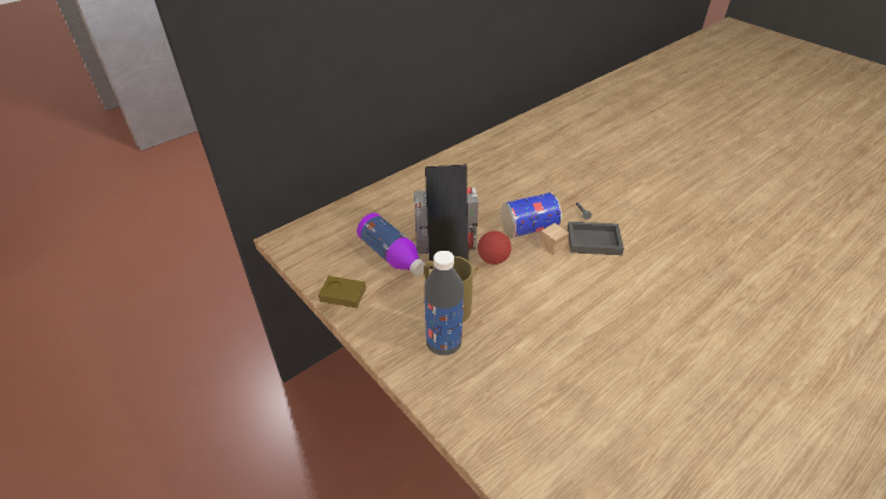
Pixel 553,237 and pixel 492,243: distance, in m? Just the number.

0.133

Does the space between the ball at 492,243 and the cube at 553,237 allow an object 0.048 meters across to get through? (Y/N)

Y

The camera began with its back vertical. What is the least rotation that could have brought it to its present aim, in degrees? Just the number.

43

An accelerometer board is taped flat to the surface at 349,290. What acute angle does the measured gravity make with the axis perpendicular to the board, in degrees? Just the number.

0

